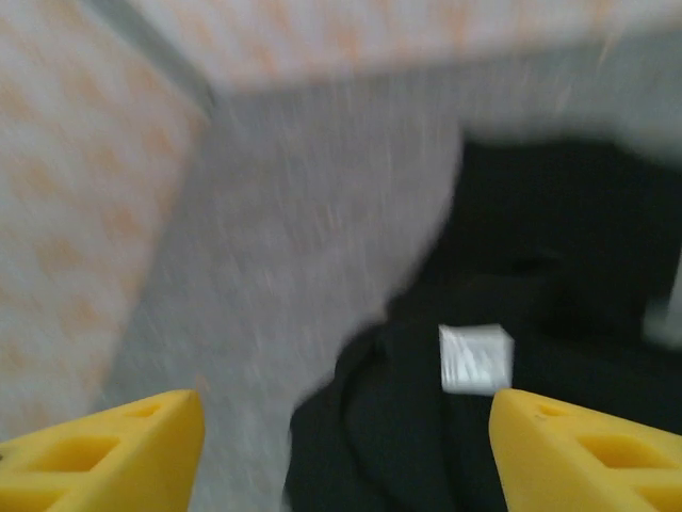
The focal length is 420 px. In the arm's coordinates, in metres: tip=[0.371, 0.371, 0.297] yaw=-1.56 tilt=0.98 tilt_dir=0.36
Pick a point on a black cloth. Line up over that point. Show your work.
Black cloth: at (555, 248)
Spot straight below the gripper: (512, 434)
Gap right in the image ≈ 0.060 m
Gap up in the image ≈ 0.143 m
Image right, in the arm's axes = (cos(yaw), sin(yaw)) = (cos(-1.56), sin(-1.56)) = (0.011, -1.000)
Image up, in the arm's axes = (-sin(yaw), cos(yaw)) = (1.000, 0.011)
Move = gap right × image right + gap up × image up = 0.060 × (0.011, -1.000) + 0.143 × (1.000, 0.011) = (0.144, -0.058) m
New position = tip + move = (0.371, 0.371) + (0.144, -0.058) = (0.515, 0.313) m
Length of the move = √(0.144² + (-0.058)²) = 0.155 m
Already lined up (within 0.02 m)? 0.155 ≥ 0.02, so no
